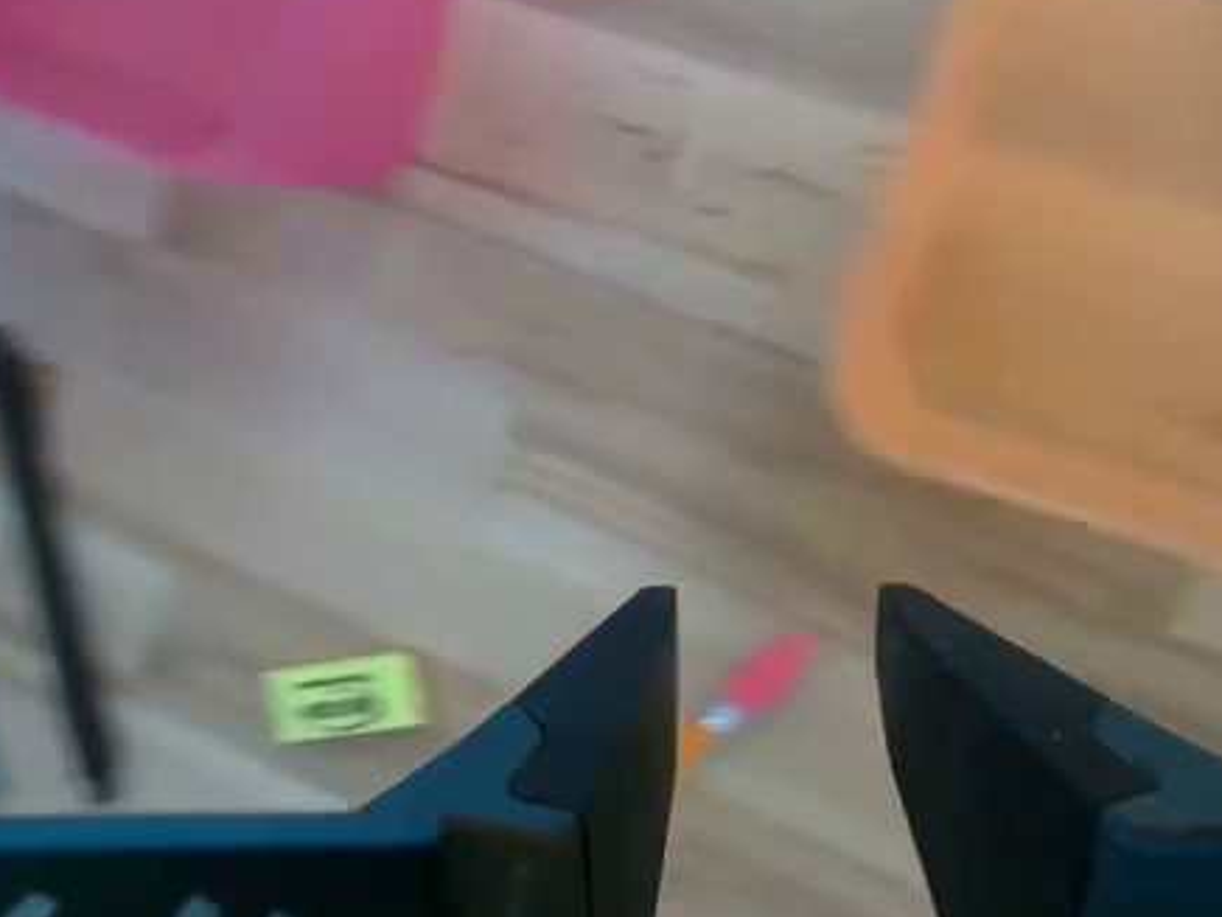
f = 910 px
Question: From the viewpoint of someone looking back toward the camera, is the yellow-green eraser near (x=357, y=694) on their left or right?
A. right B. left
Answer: A

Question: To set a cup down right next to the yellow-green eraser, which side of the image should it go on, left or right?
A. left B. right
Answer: A

